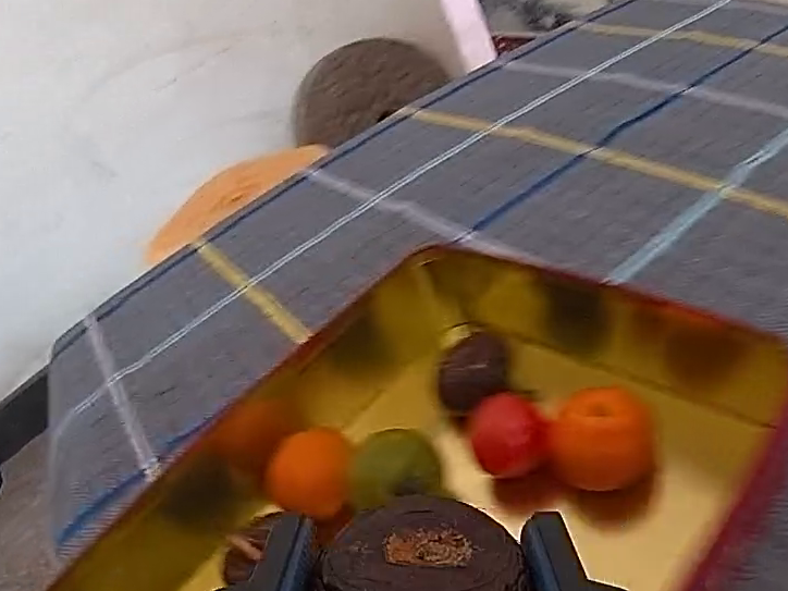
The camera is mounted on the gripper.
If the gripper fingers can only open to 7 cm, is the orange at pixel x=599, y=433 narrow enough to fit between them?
yes
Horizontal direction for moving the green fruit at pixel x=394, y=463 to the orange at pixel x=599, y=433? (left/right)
right
